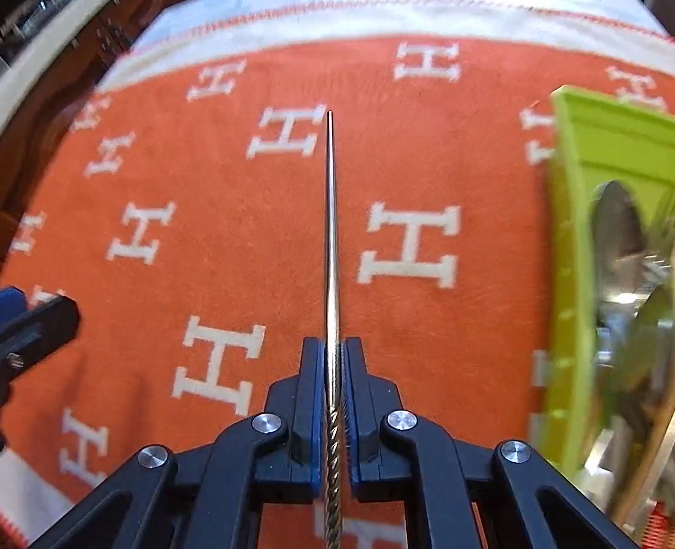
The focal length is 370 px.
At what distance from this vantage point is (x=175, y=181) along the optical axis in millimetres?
232

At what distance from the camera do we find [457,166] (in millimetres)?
190

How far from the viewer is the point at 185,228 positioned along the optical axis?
8.39 inches

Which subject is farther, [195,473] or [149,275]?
[149,275]

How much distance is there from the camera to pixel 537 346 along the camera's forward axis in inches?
5.79

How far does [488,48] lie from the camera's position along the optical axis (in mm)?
224

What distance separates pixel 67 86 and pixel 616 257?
645 millimetres

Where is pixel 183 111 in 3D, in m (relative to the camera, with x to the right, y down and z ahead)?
(-0.128, -0.135, 0.264)

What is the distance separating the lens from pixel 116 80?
33.0 centimetres

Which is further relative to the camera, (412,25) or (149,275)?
(412,25)

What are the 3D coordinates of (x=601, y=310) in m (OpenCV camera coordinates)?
(0.115, 0.017, 0.130)

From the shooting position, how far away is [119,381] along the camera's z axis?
0.18 metres

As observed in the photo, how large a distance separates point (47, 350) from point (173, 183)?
0.525ft

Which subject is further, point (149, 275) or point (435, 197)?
point (149, 275)

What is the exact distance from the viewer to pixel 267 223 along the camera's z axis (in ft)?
0.66

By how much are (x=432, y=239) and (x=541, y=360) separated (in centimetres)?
7.9

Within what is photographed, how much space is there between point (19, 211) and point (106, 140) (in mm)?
225
